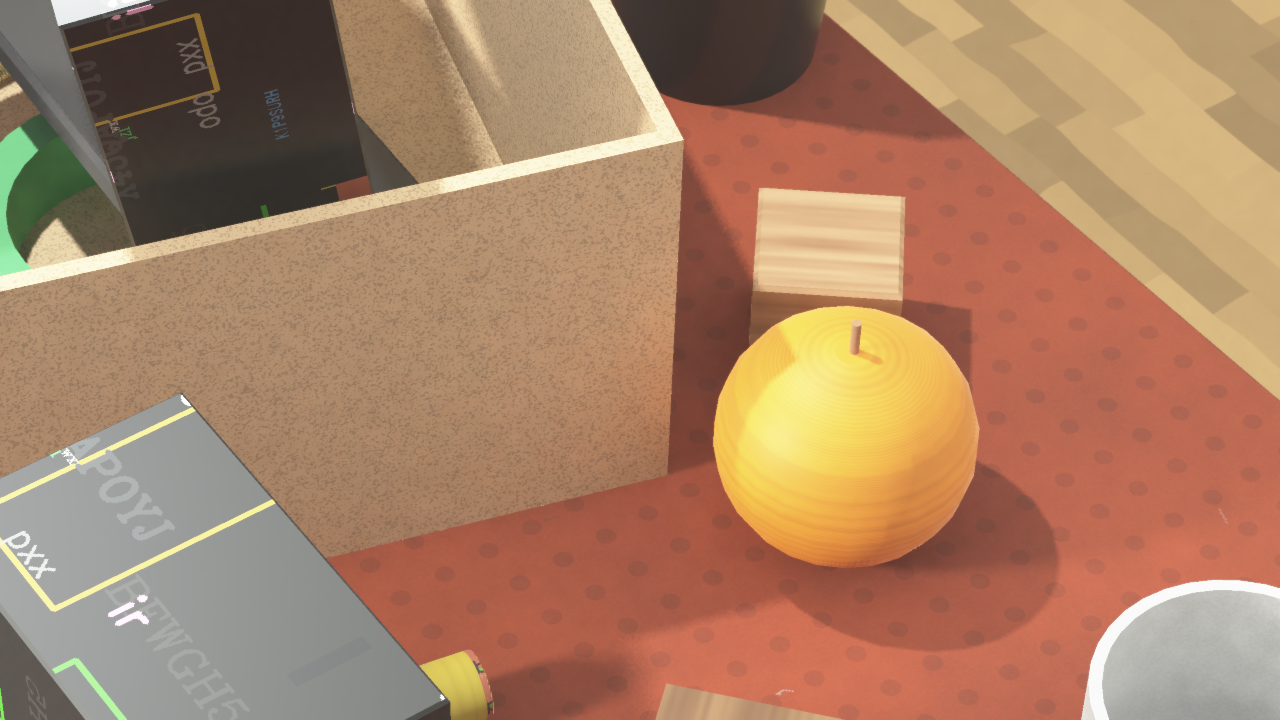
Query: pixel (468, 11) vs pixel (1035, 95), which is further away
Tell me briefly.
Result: Pixel (1035, 95) sits farther back.
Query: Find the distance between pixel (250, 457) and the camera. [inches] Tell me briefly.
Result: Around 39.6 inches.
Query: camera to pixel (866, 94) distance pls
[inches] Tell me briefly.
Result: That's 46.1 inches.
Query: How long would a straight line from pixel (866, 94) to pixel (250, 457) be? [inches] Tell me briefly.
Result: Looks like 10.0 inches.
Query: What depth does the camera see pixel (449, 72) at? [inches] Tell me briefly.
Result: The camera is 46.0 inches from pixel (449, 72).
